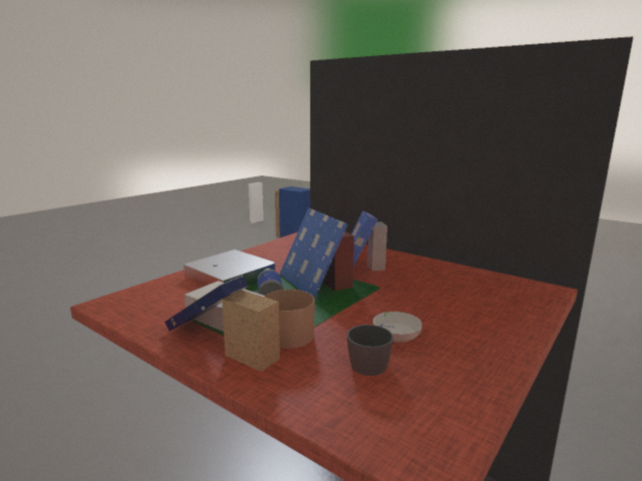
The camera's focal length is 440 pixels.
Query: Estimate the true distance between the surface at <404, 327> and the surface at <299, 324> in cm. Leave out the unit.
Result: 20.8
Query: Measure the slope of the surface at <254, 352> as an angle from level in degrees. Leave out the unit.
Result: 90
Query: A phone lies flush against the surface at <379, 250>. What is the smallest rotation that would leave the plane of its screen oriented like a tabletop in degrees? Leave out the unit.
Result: 90
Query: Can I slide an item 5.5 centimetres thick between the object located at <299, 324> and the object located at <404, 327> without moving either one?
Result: yes
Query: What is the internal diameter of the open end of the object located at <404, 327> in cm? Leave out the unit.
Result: 8.3
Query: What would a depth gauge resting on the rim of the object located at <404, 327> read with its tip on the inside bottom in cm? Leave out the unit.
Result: 2.0
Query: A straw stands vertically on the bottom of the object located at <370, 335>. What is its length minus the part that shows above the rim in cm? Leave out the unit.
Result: 5.0
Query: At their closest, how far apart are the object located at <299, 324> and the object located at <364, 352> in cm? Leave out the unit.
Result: 8.2
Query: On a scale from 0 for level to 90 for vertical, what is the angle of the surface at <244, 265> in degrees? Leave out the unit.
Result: 0
